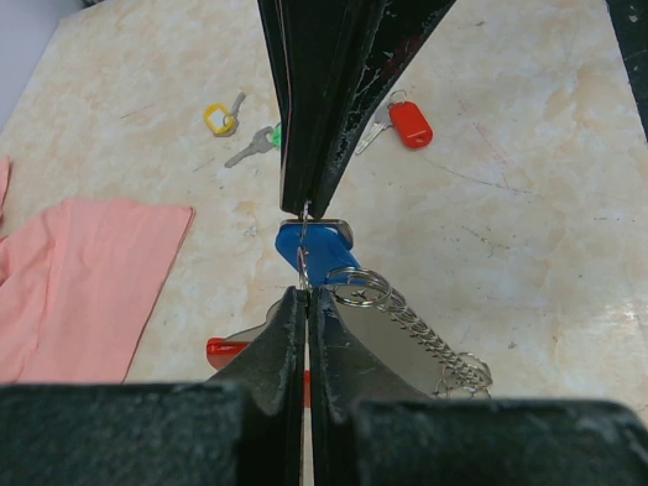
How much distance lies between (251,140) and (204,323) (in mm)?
169

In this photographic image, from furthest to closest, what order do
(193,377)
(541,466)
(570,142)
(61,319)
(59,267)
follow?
(59,267) > (61,319) > (193,377) > (570,142) > (541,466)

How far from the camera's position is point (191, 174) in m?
0.43

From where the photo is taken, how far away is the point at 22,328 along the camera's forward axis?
40.1cm

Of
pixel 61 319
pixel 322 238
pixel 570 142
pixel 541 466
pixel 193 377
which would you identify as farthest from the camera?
pixel 61 319

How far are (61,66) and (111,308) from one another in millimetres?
451

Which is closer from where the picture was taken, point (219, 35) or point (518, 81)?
point (518, 81)

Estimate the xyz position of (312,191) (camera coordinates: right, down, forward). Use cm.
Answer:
(-0.3, -1.5, 14.0)

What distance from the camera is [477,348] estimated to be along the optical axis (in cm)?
26.9

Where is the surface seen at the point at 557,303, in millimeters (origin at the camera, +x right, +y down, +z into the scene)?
(126, 33, 265)

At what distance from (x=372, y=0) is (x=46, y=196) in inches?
20.33

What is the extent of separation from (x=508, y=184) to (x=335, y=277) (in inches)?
7.47

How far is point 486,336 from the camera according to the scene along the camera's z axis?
271mm

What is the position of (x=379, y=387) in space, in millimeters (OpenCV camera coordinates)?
(9, 24, 80)

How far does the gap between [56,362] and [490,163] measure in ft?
1.16

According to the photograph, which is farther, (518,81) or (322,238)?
(518,81)

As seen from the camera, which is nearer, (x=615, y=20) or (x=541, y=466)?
(x=541, y=466)

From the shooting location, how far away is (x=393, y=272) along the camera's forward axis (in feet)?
1.02

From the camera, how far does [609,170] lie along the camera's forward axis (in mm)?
289

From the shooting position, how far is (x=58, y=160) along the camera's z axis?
21.20 inches

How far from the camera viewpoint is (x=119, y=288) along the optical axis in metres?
0.39

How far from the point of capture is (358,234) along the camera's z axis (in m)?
0.34

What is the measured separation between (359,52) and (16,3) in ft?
2.59
